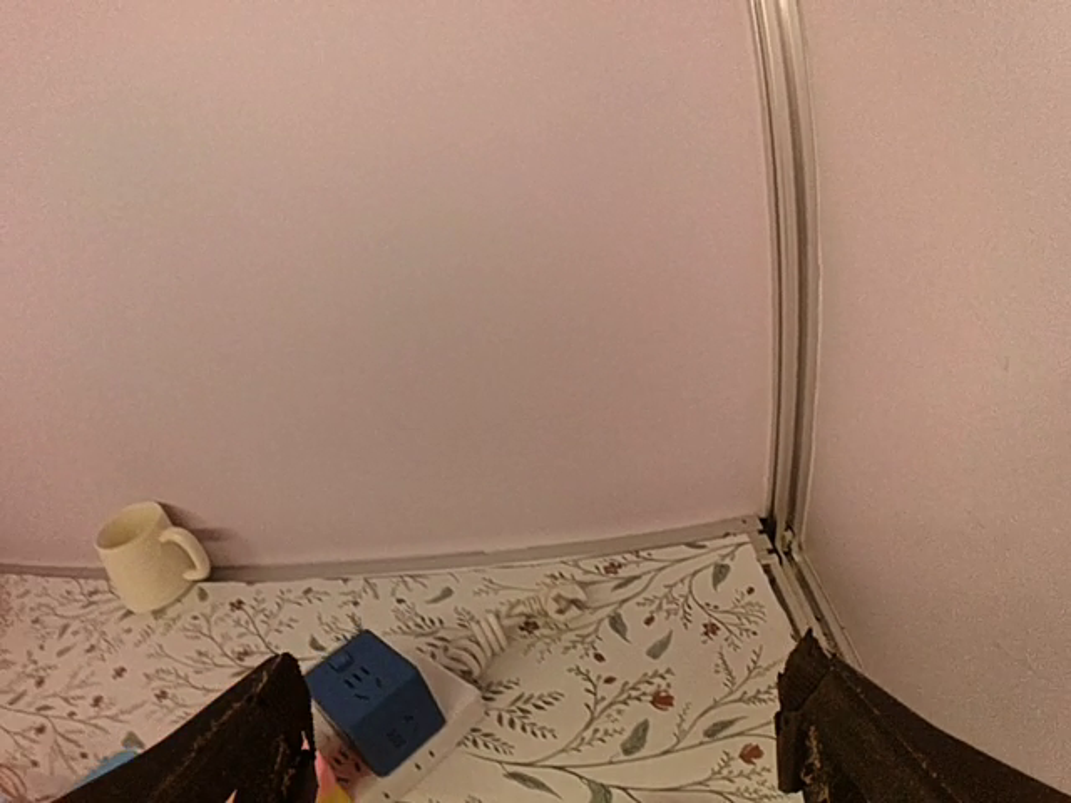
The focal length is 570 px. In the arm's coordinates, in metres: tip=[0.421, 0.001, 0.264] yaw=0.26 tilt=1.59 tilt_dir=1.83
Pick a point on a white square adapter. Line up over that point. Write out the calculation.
White square adapter: at (459, 698)
Spot straight below the gripper: below the image
Error right in the image ≈ -0.091 m
Error up in the image ≈ 0.166 m
Image right, in the arm's axes = (cos(yaw), sin(yaw)) = (cos(0.26), sin(0.26)) = (0.966, 0.257)
Image up, in the arm's axes = (-sin(yaw), cos(yaw)) = (-0.257, 0.966)
Move = error right × image right + error up × image up = -0.091 × (0.966, 0.257) + 0.166 × (-0.257, 0.966) = (-0.131, 0.137) m
Target = tip + move = (0.421, 0.001) + (-0.131, 0.137) = (0.290, 0.138) m
Length of the move = √((-0.131)² + 0.137²) = 0.190 m
Lined up already (within 0.02 m)? 0.190 ≥ 0.02, so no
